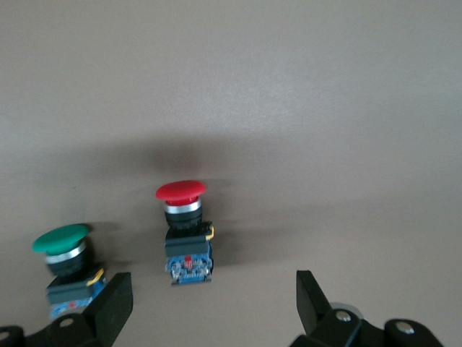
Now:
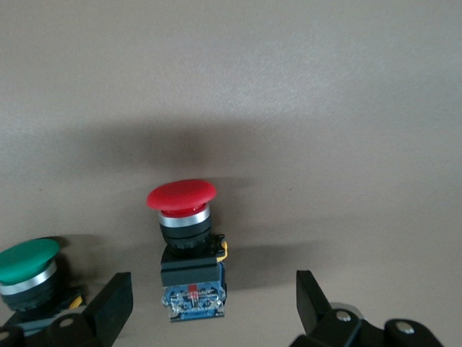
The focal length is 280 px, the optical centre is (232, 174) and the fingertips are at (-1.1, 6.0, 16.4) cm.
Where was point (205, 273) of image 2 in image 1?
[197, 247]
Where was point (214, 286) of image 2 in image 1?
[204, 257]
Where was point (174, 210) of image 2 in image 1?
[174, 201]
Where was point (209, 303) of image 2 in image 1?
[200, 270]
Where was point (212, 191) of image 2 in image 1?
[203, 188]
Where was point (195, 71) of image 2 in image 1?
[191, 102]
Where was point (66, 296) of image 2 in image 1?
[91, 268]
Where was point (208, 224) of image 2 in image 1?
[200, 212]
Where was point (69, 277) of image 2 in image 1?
[93, 254]
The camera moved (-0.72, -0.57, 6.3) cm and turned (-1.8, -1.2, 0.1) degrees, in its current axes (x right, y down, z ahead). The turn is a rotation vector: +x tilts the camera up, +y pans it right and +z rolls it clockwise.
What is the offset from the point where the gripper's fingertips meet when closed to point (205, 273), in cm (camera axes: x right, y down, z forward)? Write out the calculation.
Match in image 1: (197, 247)
Lens distortion: small
Corrected for the turn = (197, 247) rotated by (1.8, 1.2, -0.1) degrees = (203, 238)
Parallax in y = 238 - 273 = -35 px
Pixels from centre = 238 - 174 = 64 px
Depth = (focal length * move down - pixels from centre * move ahead) / parallax = (280 * (-0.57) - 64 * 6.3) / (-35) = (-159.6 - 403.2) / (-35) = -562.8 / (-35) = 16.1 cm
Right of the camera = (x - centre x) * depth / focal length = (205 - 232) * 16.1 / 280 = -1.6 cm
Down from the camera = (y - centre y) * depth / focal length = (273 - 174) * 16.1 / 280 = 5.7 cm
From the fingertips = (right, down, depth) - fingertips = (-1.6, 5.7, 16.1) - (-1.1, 6.0, 16.4) = (-0.5, -0.3, -0.3) cm
Between the fingers? yes
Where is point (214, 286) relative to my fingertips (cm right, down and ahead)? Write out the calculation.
Match in image 1: (204, 257)
Lens distortion: small
Corrected for the turn = (204, 257) rotated by (1.8, 1.2, -0.1) degrees = (210, 247)
Parallax in y = 247 - 286 = -39 px
Pixels from centre = 247 - 174 = 73 px
Depth = (focal length * move down - pixels from centre * move ahead) / parallax = (280 * (-0.57) - 73 * 6.3) / (-39) = (-159.6 - 459.9) / (-39) = -619.5 / (-39) = 15.9 cm
Right of the camera = (x - centre x) * depth / focal length = (214 - 232) * 15.9 / 280 = -1.0 cm
Down from the camera = (y - centre y) * depth / focal length = (286 - 174) * 15.9 / 280 = 6.4 cm
From the fingertips = (right, down, depth) - fingertips = (-1.0, 6.4, 15.9) - (-1.1, 6.0, 16.4) = (0.1, 0.4, -0.5) cm
Between the fingers? yes
